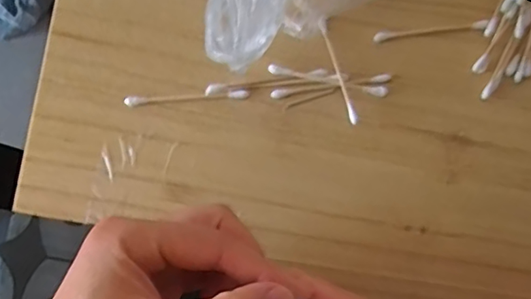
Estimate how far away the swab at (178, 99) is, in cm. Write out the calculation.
Opposite edges: (123, 102), (248, 96)
Real span ≈ 7.5 cm
Apparent span = √((248 − 123)² + (102 − 96)²) = 125 px
Focal length ≈ 520 px
Distance from the camera = focal length × real span / apparent span = 520 × 7.5 / 125 = 31.2 cm
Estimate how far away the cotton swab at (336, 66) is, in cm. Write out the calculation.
Opposite edges: (321, 19), (354, 125)
Real span ≈ 6.7 cm
Apparent span = √((354 − 321)² + (125 − 19)²) = 111 px
Distance from the camera = focal length × real span / apparent span = 520 × 6.7 / 111 = 31.4 cm
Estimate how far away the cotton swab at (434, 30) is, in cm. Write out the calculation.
Opposite edges: (373, 38), (487, 24)
Real span ≈ 7.0 cm
Apparent span = √((487 − 373)² + (38 − 24)²) = 115 px
Distance from the camera = focal length × real span / apparent span = 520 × 7.0 / 115 = 31.7 cm
